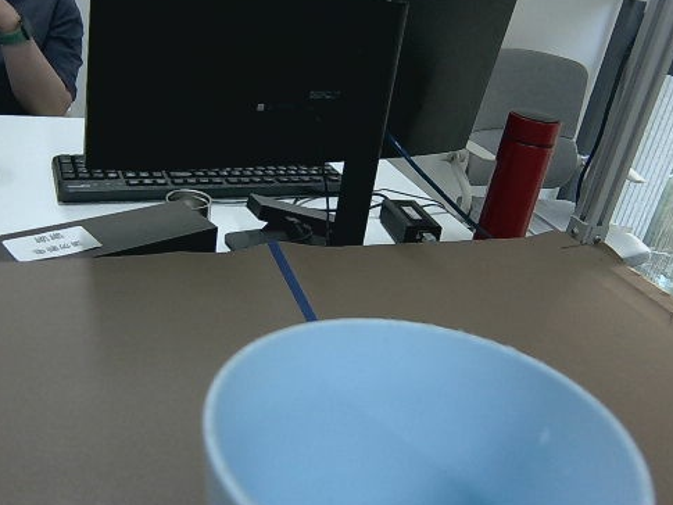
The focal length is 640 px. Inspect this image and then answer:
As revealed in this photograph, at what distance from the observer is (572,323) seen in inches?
23.10

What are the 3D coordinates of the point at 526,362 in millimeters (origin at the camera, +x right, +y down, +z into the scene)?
(49, 28, 168)

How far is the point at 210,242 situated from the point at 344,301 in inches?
8.75

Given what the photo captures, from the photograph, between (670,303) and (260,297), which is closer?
(260,297)

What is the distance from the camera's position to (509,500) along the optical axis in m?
0.167

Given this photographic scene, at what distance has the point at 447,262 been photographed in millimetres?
651

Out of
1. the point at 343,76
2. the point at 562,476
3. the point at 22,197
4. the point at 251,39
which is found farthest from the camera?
the point at 22,197

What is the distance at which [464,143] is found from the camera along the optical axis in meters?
0.909

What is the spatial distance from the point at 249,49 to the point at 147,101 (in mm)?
115

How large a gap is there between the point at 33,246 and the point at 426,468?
54.8 cm

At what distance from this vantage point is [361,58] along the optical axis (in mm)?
642

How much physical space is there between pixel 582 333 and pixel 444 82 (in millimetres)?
382

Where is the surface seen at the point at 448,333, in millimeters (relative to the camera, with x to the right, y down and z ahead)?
(30, 22, 174)

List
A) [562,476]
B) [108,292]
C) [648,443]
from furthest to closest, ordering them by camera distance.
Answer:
[108,292]
[648,443]
[562,476]

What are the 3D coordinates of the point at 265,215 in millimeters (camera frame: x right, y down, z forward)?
(-88, -46, 792)

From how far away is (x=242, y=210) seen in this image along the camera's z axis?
91.6 cm

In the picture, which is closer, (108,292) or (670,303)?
(108,292)

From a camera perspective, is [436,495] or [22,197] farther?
[22,197]

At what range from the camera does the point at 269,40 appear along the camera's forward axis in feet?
2.129

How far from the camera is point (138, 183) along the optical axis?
89.7 centimetres

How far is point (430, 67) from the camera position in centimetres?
78.4

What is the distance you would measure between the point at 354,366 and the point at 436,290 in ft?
1.423

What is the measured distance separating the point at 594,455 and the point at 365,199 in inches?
22.24
